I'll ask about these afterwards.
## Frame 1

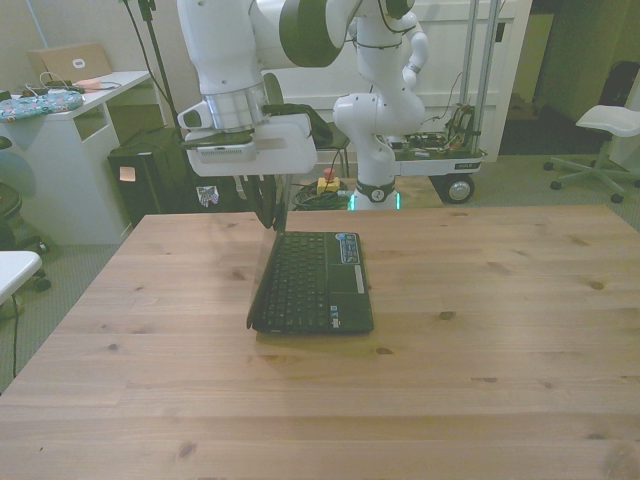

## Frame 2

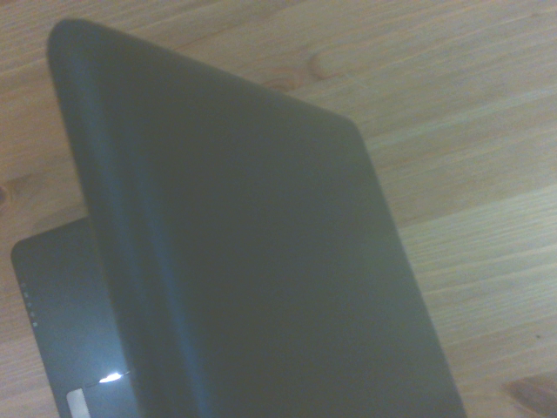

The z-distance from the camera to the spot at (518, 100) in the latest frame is 0.288 m.
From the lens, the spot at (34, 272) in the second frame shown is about 0.304 m away.
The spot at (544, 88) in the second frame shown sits 0.286 m from the camera.
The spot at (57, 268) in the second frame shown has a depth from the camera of 0.302 m.
